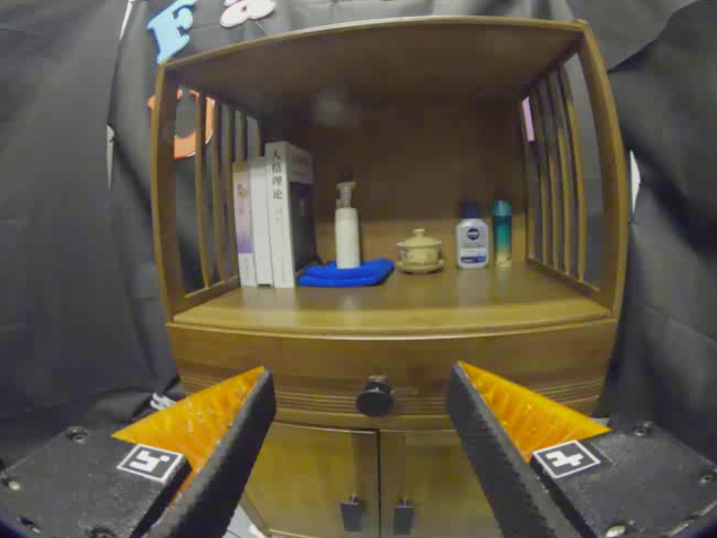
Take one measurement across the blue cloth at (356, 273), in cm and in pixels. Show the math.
True span ≈ 15.8 cm
Edge pixels: (297, 279), (391, 270)
Span in the image = √((391 - 297)² + (279 - 270)²) = 94 px
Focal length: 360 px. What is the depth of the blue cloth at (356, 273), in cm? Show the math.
Distance = focal length · true span / span in the image = 360 · 15.8 / 94 = 60.5 cm
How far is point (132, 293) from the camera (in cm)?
102.7
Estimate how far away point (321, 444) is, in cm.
36.5
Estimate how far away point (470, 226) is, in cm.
64.4
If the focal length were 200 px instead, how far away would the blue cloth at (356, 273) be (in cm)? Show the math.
Distance = focal length · true span / span in the image = 200 · 15.8 / 94 = 33.6 cm
